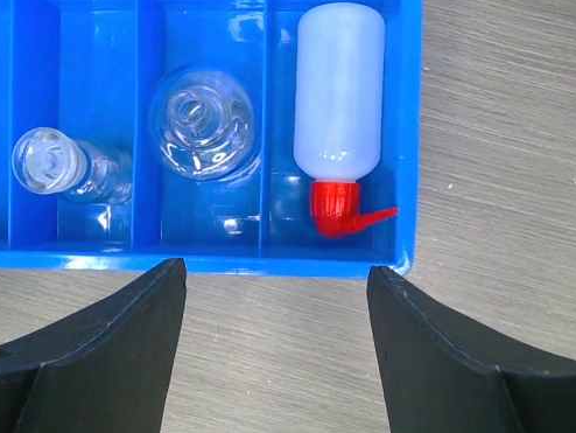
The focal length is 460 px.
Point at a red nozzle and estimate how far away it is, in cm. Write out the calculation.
Position in the image: (336, 207)
Edges: (355, 183), (355, 232)
Size in pixels = 232 - 183 = 49 px
Actual size: about 3.3 cm
Distance from the camera = focal length * actual size / size in pixels = 460 * 3.3 / 49 = 31.0 cm
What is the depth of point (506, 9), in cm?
34.1
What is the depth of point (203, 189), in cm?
35.1
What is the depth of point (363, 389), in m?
0.352
